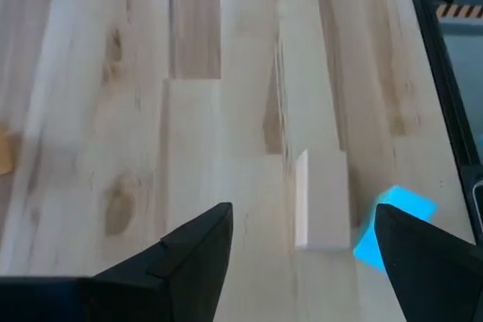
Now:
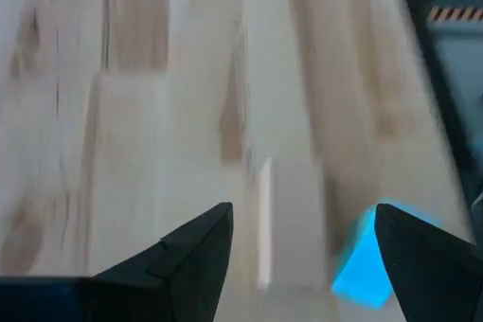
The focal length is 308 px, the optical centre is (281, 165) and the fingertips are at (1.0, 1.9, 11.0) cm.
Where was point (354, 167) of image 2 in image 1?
[372, 159]
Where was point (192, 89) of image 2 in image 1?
[241, 95]
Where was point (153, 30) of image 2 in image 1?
[209, 45]
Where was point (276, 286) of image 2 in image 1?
[309, 248]
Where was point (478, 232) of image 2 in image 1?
[473, 214]
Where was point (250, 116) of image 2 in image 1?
[288, 118]
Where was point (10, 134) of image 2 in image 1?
[105, 128]
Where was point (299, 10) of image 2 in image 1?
[328, 28]
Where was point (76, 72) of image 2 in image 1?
[150, 79]
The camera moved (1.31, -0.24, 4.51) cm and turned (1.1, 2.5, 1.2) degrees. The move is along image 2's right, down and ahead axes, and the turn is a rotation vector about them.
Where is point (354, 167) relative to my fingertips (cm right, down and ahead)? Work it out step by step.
In image 1: (372, 159)
Lens distortion: small
Without the rotation = (372, 159) rotated by (-1.1, -2.5, -1.2) degrees = (357, 163)
Shift in y = 163 - 167 = -4 px, too small to triangulate
Estimated depth ≈ 19.1 cm
Right of the camera = (x - centre x) × depth / focal length = (354 - 281) × 19.1 / 308 = 4.5 cm
Down from the camera = (y - centre y) × depth / focal length = (167 - 165) × 19.1 / 308 = 0.1 cm
Offset = (right, down, depth) - fingertips = (4.5, 0.1, 19.1) - (1.0, 1.9, 11.0) = (3.5, -1.8, 8.1) cm
Would closing now pinch that exact spot? no
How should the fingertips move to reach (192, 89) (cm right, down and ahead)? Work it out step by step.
In image 1: (241, 95)
Lens distortion: small
Without the rotation = (241, 95) rotated by (-1.1, -2.5, -1.2) degrees = (226, 102)
Shift in x = 226 - 192 = 34 px
Pixels from centre = 226 - 281 = -55 px
Depth = (focal length × move right - pixels from centre × move ahead) / shift = (308 × 1.31 - (-55) × 4.51) / 34 = (403.48 - (-248.05)) / 34 = 651.53 / 34 = 19.2 cm
Right of the camera = (x - centre x) × depth / focal length = (192 - 281) × 19.2 / 308 = -5.5 cm
Down from the camera = (y - centre y) × depth / focal length = (89 - 165) × 19.2 / 308 = -4.7 cm
Offset = (right, down, depth) - fingertips = (-5.5, -4.7, 19.2) - (1.0, 1.9, 11.0) = (-6.5, -6.6, 8.2) cm
Would closing now pinch that exact spot? no
